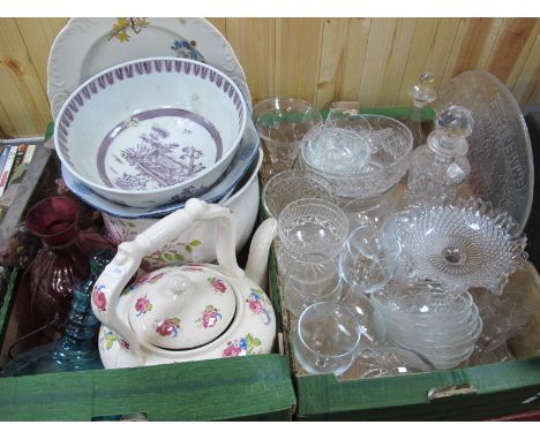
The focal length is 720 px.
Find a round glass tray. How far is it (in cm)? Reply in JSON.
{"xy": [495, 143], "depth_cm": 116.3}
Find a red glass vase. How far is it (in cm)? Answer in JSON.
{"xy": [55, 259], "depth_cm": 115.0}
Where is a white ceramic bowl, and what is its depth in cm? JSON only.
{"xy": [151, 130], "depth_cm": 120.1}
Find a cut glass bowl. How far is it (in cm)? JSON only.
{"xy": [459, 244], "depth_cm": 118.0}
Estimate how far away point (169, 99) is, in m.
1.212
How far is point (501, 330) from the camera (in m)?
1.139
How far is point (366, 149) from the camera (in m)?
1.249
